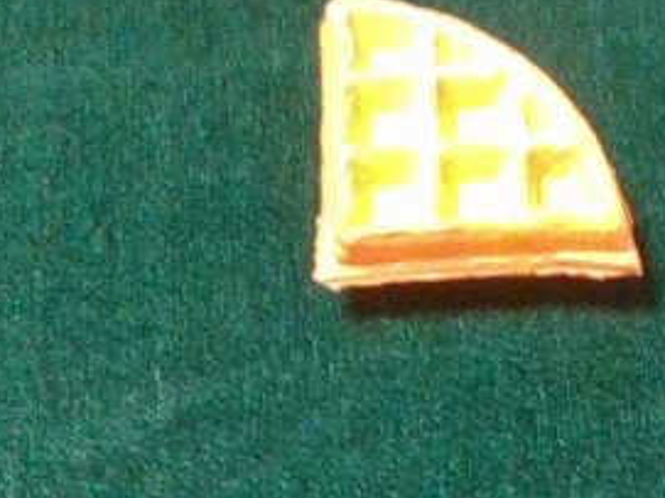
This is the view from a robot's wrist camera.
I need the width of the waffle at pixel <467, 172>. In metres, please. 0.073 m
